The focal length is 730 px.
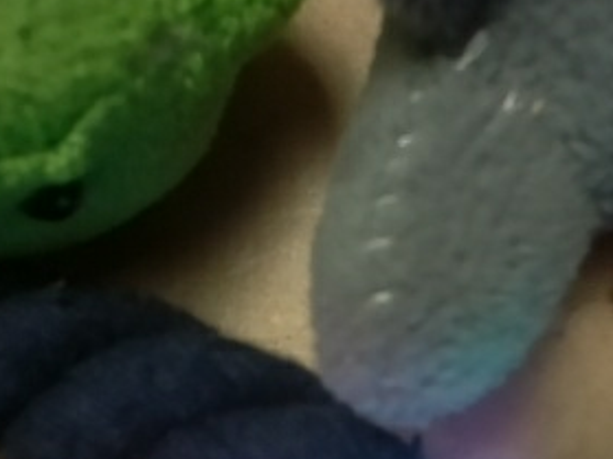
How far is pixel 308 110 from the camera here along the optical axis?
0.071 m

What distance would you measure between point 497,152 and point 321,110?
2.9 cm

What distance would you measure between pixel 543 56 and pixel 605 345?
3.1 centimetres

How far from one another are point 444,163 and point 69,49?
0.025 m

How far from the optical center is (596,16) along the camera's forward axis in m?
0.043

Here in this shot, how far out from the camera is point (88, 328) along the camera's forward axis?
0.063m

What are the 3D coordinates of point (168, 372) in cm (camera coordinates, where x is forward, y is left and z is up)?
(6.0, 1.1, -1.2)

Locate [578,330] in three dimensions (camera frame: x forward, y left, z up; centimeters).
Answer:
(6.3, -2.5, -0.9)

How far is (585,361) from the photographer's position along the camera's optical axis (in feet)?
0.206

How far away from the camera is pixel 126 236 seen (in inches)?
2.74

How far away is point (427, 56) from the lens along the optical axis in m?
0.047

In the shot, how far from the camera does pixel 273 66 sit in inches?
2.87

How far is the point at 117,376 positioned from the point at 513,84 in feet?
0.125

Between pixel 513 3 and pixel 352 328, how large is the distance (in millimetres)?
22

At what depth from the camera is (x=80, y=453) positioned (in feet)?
0.193

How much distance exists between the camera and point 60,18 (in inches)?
1.91

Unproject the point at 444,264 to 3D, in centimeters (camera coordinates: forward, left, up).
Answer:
(4.4, -0.8, -0.2)
